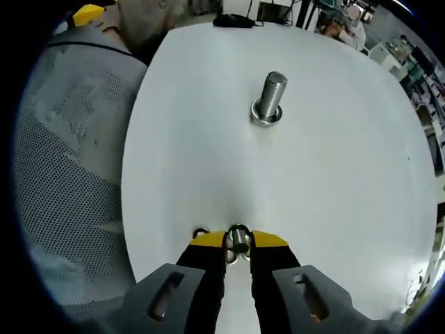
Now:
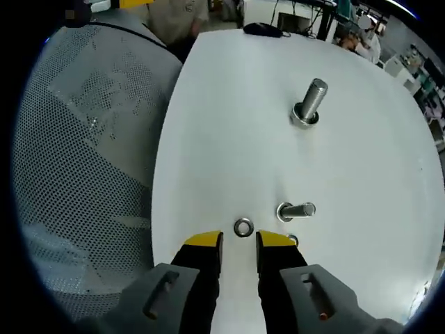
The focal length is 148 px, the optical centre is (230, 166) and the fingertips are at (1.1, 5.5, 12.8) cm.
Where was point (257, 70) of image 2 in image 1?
[221, 66]
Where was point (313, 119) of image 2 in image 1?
[277, 116]
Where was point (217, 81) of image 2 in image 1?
[179, 81]
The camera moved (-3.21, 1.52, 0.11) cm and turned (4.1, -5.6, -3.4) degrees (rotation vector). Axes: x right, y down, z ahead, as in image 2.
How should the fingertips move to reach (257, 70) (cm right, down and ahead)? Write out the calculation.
Match in image 1: (221, 66)
Lens distortion: too large to triangulate
Depth: about 21.5 cm
Right of the camera: about 4.7 cm
Down from the camera: about -16.8 cm
Offset = (right, down, depth) - fingertips = (4.7, -16.8, 21.5) - (1.1, 5.5, 12.8) = (3.6, -22.3, 8.7) cm
Between the fingers? no
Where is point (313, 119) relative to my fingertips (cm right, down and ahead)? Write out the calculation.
Match in image 1: (277, 116)
Lens distortion: too large to triangulate
Depth: about 15.3 cm
Right of the camera: about 10.2 cm
Down from the camera: about -5.8 cm
Offset = (right, down, depth) - fingertips = (10.2, -5.8, 15.3) - (1.1, 5.5, 12.8) = (9.1, -11.3, 2.5) cm
Between the fingers? no
